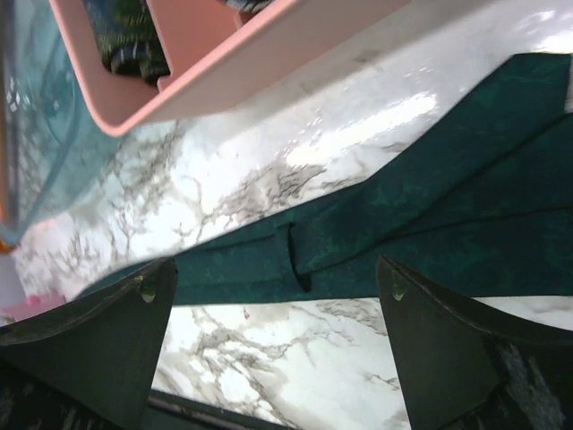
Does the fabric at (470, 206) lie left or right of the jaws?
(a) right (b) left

a

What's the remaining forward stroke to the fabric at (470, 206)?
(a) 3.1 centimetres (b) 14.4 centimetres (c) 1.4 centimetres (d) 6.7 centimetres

a

